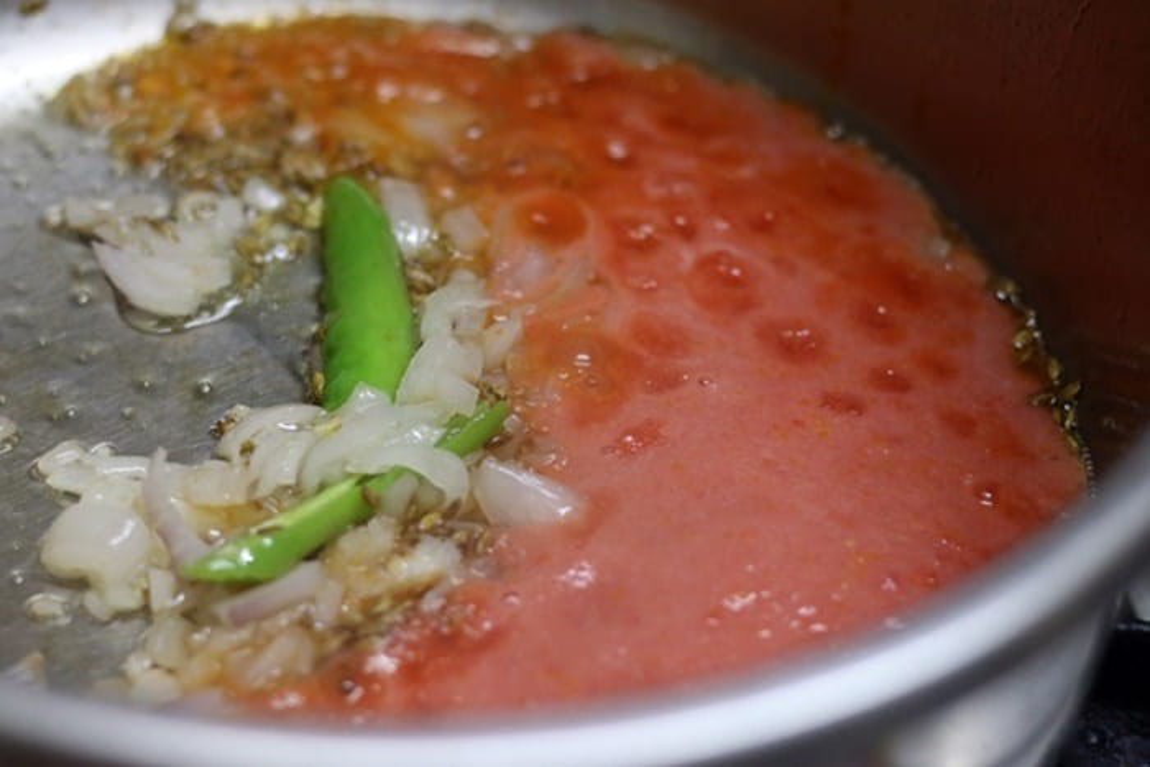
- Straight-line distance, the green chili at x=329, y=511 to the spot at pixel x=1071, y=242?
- 13.7 centimeters
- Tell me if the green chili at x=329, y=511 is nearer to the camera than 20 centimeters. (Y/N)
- N
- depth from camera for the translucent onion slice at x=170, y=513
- 31.7 centimeters
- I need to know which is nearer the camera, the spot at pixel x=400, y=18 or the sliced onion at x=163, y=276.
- The sliced onion at x=163, y=276
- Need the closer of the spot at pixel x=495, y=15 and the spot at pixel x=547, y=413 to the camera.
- The spot at pixel x=547, y=413
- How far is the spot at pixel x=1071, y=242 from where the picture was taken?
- 37.5 centimeters
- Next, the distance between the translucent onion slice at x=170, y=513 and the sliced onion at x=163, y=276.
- 6.0 centimeters
